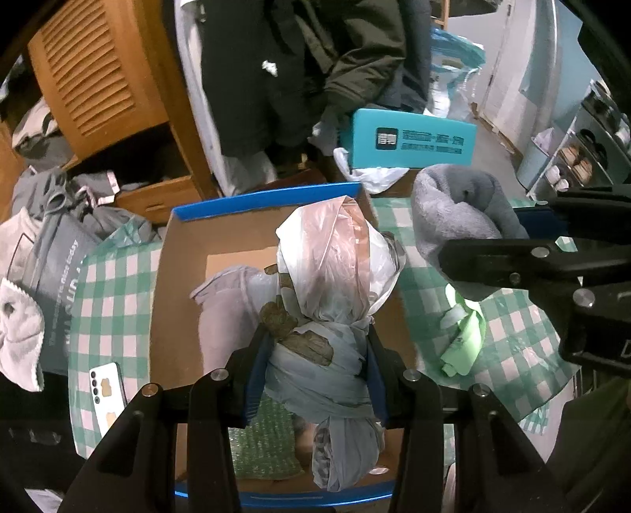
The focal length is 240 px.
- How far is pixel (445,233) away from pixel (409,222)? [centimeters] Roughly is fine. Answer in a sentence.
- The direct distance between pixel (445,233) and pixel (409,222) works out to 30 centimeters.
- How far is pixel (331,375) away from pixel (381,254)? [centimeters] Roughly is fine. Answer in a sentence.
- The direct distance between pixel (331,375) and pixel (381,254) works out to 6 centimeters.
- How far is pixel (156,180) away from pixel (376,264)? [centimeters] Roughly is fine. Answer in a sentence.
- The direct distance between pixel (156,180) and pixel (376,264) works out to 101 centimeters.
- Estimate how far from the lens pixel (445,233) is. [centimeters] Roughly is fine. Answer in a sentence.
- Pixel (445,233) sits 9 centimeters from the camera.
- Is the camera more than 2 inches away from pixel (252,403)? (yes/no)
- Yes
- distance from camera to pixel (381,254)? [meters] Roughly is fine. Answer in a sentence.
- From the viewpoint of this photo, pixel (381,254) is 0.12 meters away.
